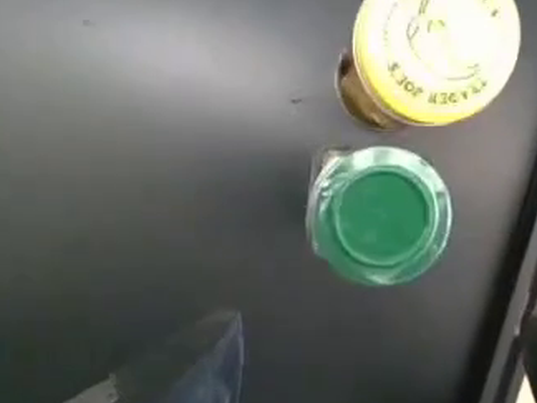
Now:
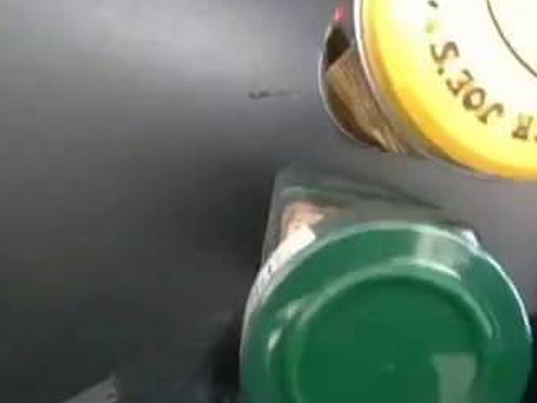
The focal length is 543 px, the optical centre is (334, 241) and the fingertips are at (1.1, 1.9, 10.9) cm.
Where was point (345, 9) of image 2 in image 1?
[348, 47]
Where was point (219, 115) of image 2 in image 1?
[272, 118]
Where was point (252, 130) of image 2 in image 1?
[294, 125]
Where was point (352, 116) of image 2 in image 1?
[358, 107]
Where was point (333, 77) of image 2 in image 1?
[345, 84]
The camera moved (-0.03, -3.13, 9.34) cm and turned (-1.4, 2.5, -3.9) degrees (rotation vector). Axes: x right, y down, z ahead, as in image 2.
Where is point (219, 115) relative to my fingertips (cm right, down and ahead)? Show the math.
Match in image 1: (272, 118)
Lens distortion: small
Without the rotation = (272, 118) rotated by (1.4, -2.5, 3.9) degrees = (257, 98)
Disparity in x = 257 - 219 = 38 px
Pixels from centre = 257 - 334 = -77 px
Depth = (focal length · move right - pixels from centre · move ahead) / disparity = (543 · (-0.03) - (-77) · 9.34) / 38 = (-16.29 - (-719.18)) / 38 = 702.89 / 38 = 18.5 cm
Right of the camera = (x - centre x) · depth / focal length = (219 - 334) · 18.5 / 543 = -3.9 cm
Down from the camera = (y - centre y) · depth / focal length = (115 - 241) · 18.5 / 543 = -4.3 cm
From the fingertips = (right, down, depth) - fingertips = (-3.9, -4.3, 18.5) - (1.1, 1.9, 10.9) = (-5.0, -6.2, 7.6) cm
Between the fingers? no
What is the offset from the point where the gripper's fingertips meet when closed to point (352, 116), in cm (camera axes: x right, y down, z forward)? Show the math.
Match in image 1: (358, 107)
Lens distortion: small
Without the rotation = (358, 107) rotated by (1.4, -2.5, 3.9) degrees = (344, 94)
Disparity in y = 94 - 116 = -22 px
Pixels from centre = 94 - 241 = -147 px
Depth = (focal length · move down - pixels from centre · move ahead) / disparity = (543 · (-3.13) - (-147) · 9.34) / (-22) = (-1699.59 - (-1372.98)) / (-22) = -326.61 / (-22) = 14.8 cm
Right of the camera = (x - centre x) · depth / focal length = (352 - 334) · 14.8 / 543 = 0.5 cm
Down from the camera = (y - centre y) · depth / focal length = (116 - 241) · 14.8 / 543 = -3.4 cm
From the fingertips = (right, down, depth) - fingertips = (0.5, -3.4, 14.8) - (1.1, 1.9, 10.9) = (-0.6, -5.3, 3.9) cm
Between the fingers? no
